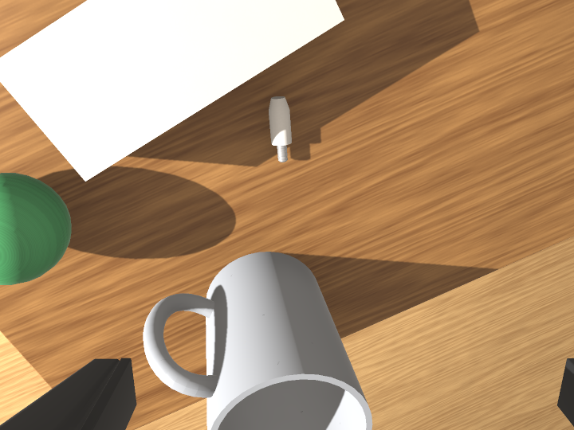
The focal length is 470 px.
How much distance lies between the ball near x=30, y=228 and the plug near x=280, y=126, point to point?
roughly 5.3in
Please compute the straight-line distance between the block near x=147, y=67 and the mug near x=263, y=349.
roughly 5.4in
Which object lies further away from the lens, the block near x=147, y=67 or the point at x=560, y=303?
the point at x=560, y=303
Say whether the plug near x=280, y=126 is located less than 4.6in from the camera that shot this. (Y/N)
N
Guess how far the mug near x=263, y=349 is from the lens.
roughly 8.6in
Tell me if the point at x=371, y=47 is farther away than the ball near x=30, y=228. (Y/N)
Y
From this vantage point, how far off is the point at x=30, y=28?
roughly 9.0in
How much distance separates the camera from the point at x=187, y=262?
roughly 11.6in
